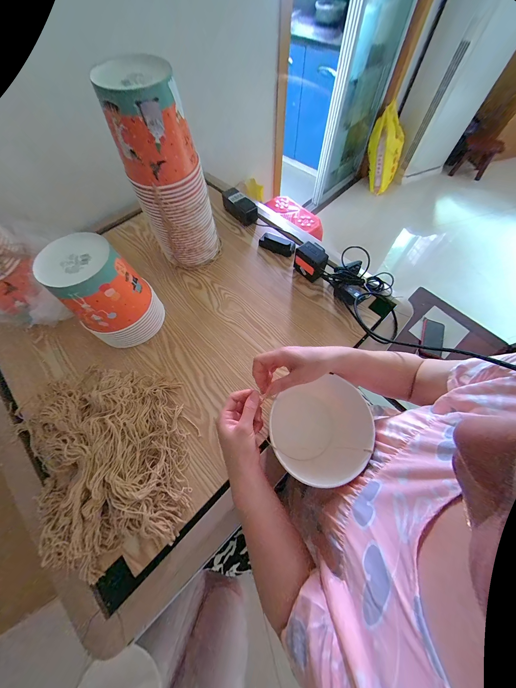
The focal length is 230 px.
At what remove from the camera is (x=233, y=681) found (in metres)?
0.54

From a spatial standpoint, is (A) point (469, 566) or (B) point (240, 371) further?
(B) point (240, 371)

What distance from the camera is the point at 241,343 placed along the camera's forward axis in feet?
1.81

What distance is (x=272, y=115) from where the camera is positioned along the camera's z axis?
3.619 ft

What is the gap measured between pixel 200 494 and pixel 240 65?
160.4 cm

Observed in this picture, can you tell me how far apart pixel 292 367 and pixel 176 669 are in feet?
2.36

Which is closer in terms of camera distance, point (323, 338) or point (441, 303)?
point (323, 338)

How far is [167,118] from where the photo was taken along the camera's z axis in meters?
0.40

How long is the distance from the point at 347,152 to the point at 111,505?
2901 millimetres

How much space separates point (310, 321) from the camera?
0.58m

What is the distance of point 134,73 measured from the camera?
0.39 m

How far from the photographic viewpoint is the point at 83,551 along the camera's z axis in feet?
1.17

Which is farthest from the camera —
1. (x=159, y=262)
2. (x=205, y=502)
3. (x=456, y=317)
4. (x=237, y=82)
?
(x=237, y=82)

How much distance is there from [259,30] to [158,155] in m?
0.98

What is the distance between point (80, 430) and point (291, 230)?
2.524ft

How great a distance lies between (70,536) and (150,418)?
20.1 cm

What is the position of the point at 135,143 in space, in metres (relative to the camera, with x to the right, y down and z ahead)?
(-0.221, -0.361, 0.406)

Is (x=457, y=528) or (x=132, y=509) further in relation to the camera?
(x=132, y=509)

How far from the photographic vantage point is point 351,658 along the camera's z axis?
7.48 inches

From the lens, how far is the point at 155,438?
1.426 ft

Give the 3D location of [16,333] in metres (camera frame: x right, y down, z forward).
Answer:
(-0.601, -0.027, 0.562)

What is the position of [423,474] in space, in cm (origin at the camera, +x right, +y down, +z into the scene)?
(18.7, 14.6, 25.4)

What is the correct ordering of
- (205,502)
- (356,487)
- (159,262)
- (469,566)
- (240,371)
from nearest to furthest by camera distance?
(469,566) → (356,487) → (205,502) → (240,371) → (159,262)
